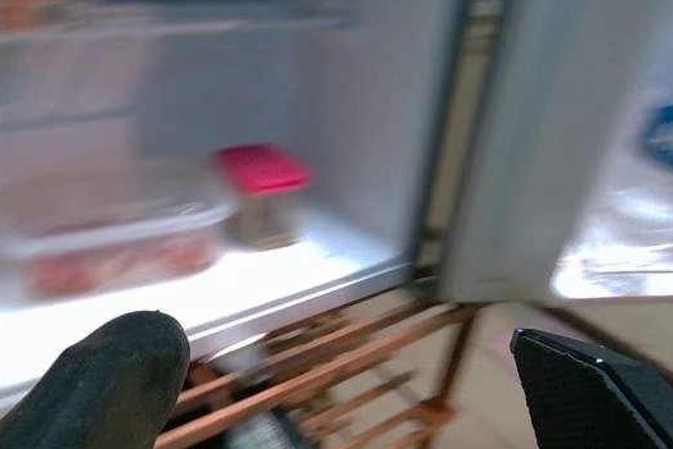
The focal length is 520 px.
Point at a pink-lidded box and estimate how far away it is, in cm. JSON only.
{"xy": [268, 178], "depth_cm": 45.7}
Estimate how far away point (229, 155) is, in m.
0.487
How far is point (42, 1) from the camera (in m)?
0.330
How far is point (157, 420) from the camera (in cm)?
8.9
